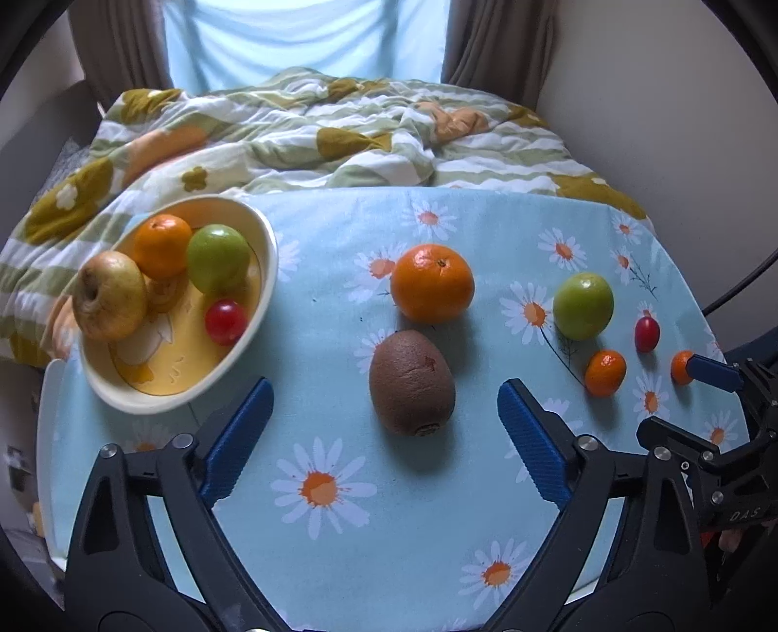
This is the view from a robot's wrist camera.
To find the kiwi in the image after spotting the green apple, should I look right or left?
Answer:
Right.
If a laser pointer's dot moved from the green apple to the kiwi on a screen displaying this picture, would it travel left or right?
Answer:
Right.
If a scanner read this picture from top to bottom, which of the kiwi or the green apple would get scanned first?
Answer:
The green apple.
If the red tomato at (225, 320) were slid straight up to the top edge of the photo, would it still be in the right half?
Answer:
No.
